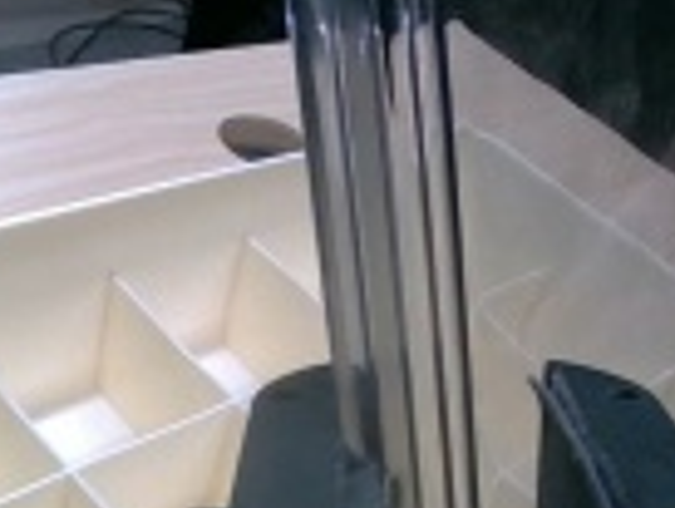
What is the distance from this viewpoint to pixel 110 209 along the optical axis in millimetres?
326

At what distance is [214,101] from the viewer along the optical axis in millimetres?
560

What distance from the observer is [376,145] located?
79mm

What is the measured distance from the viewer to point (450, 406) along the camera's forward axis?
0.082m

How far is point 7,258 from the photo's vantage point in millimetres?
306

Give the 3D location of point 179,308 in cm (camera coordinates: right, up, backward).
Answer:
(-5.4, -1.9, -37.1)

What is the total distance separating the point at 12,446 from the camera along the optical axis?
0.291 m

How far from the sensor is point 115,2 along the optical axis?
2049 mm

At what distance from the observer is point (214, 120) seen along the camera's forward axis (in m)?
0.546

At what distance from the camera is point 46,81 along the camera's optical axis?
52.7 cm
